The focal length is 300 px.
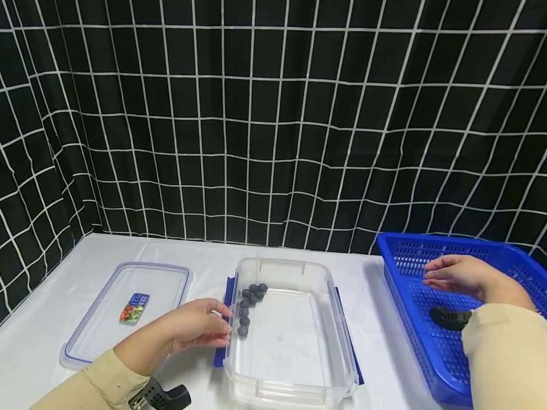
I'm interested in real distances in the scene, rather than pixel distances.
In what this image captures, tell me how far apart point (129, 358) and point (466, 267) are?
1.687 ft

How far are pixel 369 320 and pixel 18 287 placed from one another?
2.173 ft

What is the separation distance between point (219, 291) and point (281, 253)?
0.679 ft

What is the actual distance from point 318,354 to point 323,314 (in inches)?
3.40

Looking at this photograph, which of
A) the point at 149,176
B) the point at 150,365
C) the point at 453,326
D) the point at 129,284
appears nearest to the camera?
the point at 150,365

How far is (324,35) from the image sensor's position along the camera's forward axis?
518 millimetres

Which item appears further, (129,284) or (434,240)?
(434,240)

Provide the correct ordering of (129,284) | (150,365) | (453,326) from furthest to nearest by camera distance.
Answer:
(129,284)
(453,326)
(150,365)

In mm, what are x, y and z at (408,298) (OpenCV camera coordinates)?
(208, 163, 510)

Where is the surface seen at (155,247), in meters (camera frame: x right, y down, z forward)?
(-0.292, 0.117, 0.700)

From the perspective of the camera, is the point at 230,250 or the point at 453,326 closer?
the point at 453,326

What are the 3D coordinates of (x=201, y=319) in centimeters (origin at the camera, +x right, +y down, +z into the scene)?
(-10.1, 17.7, 40.3)

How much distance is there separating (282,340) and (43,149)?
585mm

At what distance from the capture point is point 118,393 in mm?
311

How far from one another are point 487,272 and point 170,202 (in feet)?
1.960

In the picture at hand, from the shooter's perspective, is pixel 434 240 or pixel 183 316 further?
pixel 434 240

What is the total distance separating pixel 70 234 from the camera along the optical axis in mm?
631

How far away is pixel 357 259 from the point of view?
0.741 meters

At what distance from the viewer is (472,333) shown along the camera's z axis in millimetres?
427

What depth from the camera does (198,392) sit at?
1.425ft

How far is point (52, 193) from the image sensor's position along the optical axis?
55.0cm

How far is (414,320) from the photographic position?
0.476 meters

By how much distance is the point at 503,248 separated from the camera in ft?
2.222
